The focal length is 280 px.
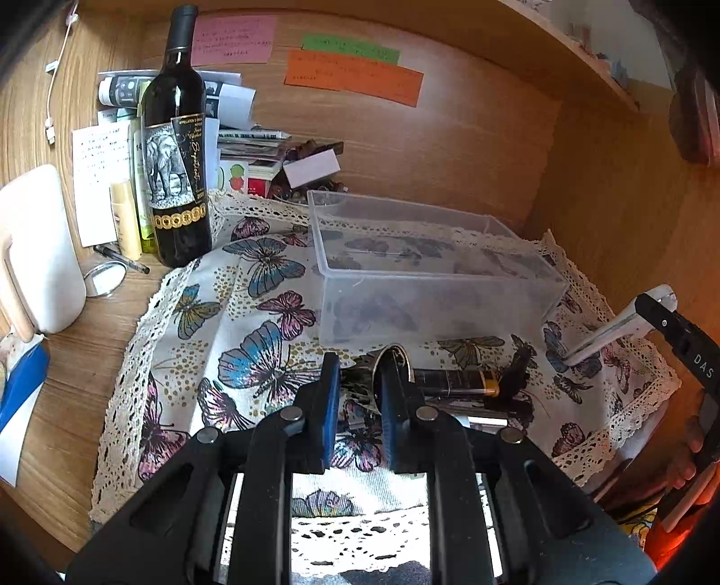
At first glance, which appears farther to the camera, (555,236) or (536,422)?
(555,236)

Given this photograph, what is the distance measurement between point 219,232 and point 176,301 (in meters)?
0.127

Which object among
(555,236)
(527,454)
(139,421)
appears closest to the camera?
(527,454)

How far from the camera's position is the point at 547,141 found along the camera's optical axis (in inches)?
16.08

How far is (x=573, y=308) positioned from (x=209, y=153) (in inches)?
21.34

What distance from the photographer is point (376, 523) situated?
4.27 inches

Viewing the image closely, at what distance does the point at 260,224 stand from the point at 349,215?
4.44 inches

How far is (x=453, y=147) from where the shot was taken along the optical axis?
0.415 metres

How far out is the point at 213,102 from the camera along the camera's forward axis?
0.727 feet

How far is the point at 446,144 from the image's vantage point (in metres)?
0.410

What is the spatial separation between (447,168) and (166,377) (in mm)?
491

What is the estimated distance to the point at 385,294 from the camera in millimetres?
186

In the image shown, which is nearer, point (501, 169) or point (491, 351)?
point (491, 351)

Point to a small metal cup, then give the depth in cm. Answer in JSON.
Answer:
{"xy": [390, 360], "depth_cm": 10.9}

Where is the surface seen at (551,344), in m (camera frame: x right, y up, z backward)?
(0.224, -0.064, -0.264)

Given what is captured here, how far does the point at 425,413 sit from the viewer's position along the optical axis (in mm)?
75

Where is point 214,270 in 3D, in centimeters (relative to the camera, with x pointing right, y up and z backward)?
(-14.6, 2.0, -24.9)

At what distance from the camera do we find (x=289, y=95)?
0.327m
